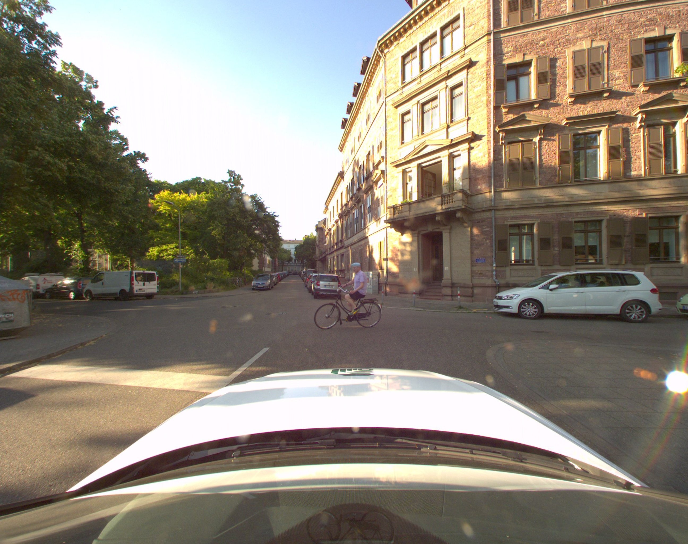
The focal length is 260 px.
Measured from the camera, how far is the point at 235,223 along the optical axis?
32809 mm

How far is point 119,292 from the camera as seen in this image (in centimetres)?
1676

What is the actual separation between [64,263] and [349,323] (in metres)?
35.1

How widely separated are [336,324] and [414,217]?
9503 millimetres

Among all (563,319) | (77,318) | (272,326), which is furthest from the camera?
(77,318)

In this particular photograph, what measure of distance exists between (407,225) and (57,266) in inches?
1389

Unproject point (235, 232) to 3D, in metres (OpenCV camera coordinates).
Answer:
(-12.99, -4.29, 29.47)

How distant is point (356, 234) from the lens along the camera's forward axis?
84.1ft

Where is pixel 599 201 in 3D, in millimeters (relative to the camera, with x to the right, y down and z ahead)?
(11171, -3019, 11469)

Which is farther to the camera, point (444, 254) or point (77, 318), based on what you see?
point (444, 254)

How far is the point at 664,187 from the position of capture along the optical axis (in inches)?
434

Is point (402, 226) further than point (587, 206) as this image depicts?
Yes

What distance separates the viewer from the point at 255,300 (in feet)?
48.0

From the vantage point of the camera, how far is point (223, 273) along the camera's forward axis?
94.7ft

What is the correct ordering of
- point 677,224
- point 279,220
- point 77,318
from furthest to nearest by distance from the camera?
point 279,220 → point 677,224 → point 77,318

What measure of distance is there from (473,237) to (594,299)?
577 centimetres

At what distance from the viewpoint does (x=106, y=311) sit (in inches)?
443

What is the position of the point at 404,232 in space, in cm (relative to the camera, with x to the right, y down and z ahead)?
(349, -232, 1610)

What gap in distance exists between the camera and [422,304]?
1290cm

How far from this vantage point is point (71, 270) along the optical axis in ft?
88.6

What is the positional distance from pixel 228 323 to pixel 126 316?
5.34m

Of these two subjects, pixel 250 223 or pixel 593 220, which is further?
pixel 250 223

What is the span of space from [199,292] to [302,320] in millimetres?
16320
